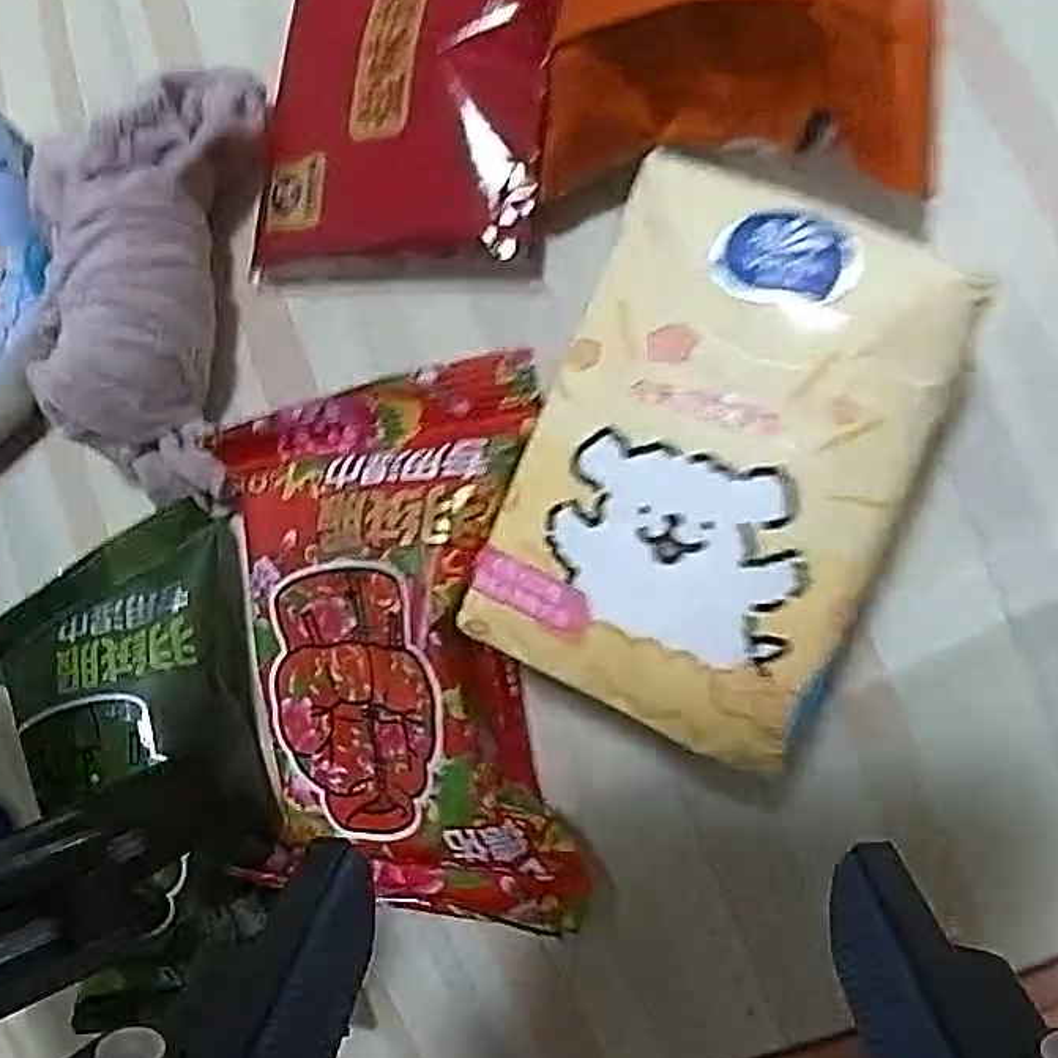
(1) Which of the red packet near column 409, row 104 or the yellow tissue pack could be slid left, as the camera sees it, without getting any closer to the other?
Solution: the red packet
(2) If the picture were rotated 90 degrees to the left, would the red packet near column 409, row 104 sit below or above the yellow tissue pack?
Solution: below
